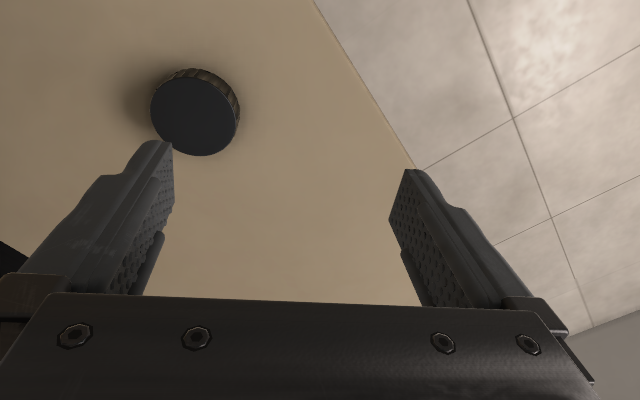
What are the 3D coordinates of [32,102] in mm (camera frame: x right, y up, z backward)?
(-212, 72, -264)

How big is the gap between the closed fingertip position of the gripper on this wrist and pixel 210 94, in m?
0.131

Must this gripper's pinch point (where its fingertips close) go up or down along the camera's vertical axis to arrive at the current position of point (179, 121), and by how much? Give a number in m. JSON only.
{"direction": "up", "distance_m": 0.050}

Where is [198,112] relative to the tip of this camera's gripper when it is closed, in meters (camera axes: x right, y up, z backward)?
(-0.074, 0.056, -0.101)

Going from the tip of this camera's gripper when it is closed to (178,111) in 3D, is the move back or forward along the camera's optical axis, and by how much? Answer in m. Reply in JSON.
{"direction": "forward", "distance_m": 0.099}

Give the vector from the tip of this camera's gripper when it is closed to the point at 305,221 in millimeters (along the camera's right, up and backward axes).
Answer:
(-2, -27, -191)

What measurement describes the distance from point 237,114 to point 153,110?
5.8 cm

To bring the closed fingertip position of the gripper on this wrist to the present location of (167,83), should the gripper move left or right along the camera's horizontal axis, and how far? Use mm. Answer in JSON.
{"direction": "left", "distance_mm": 91}

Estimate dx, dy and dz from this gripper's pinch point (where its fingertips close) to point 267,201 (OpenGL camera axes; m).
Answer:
(-0.036, -0.008, -0.174)

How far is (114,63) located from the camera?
0.252 m

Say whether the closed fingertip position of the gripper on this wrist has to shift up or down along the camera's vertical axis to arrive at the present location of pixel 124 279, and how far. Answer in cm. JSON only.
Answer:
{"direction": "down", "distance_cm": 2.8}

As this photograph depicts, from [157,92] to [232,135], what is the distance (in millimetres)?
57

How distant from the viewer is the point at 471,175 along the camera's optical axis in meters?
1.239

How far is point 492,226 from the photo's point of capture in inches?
54.35

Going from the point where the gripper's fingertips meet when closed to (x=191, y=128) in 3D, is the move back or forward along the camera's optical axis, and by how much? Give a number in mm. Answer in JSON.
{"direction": "forward", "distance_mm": 107}

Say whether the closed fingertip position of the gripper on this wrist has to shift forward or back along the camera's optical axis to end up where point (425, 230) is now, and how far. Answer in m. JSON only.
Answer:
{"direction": "back", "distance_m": 0.022}

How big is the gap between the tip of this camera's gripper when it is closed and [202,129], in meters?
0.138

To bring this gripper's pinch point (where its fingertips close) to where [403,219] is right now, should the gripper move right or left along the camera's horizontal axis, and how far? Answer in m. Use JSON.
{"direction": "right", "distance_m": 0.048}

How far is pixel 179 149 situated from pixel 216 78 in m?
0.060

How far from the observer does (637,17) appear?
97.9cm
